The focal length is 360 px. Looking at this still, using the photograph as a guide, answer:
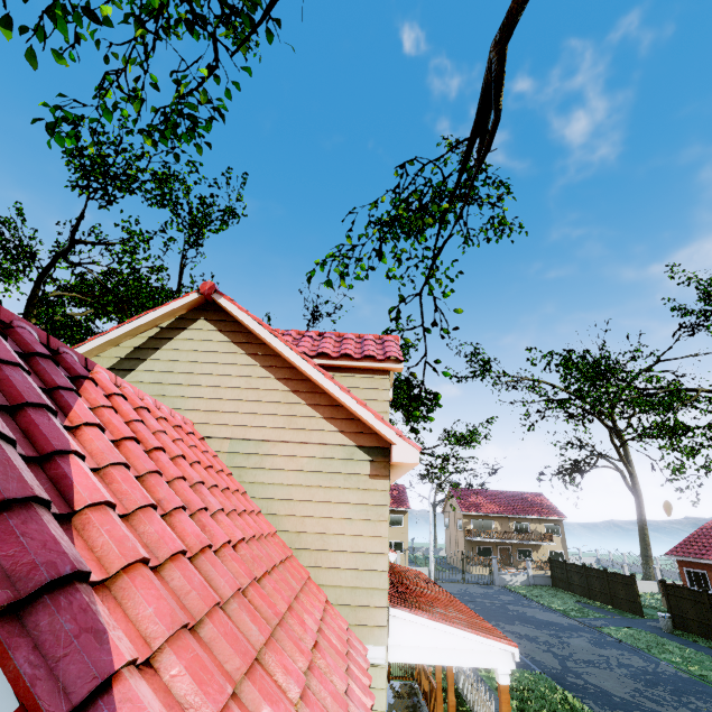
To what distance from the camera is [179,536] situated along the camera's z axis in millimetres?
2930

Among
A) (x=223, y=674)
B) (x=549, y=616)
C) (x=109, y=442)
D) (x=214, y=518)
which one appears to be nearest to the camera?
(x=223, y=674)

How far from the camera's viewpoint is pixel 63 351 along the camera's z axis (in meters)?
3.70

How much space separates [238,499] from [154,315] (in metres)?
4.34

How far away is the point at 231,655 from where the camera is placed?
2.22 m

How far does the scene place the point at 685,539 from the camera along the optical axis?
1162 inches

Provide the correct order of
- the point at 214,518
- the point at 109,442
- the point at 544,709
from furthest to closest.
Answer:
the point at 544,709 > the point at 214,518 > the point at 109,442

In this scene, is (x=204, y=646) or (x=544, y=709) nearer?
(x=204, y=646)

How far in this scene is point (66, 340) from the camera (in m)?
17.6

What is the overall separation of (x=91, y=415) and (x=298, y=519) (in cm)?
420

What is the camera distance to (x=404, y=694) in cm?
1076

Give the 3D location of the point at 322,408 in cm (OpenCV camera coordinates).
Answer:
(-65, 104, 701)

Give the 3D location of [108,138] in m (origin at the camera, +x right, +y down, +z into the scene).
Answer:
(-8.96, -7.85, 12.97)

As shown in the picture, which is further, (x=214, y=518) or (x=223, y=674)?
(x=214, y=518)

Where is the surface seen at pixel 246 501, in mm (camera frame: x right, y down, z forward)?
(-1716, 2287, 5608)

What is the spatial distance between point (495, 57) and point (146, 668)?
430 inches

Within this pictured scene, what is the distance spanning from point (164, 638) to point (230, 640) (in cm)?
65

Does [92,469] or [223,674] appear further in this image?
[92,469]

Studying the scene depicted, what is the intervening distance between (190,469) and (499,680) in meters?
5.57

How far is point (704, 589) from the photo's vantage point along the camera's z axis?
20.2 metres

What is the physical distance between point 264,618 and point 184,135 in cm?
871

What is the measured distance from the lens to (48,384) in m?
2.88

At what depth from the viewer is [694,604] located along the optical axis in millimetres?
20808
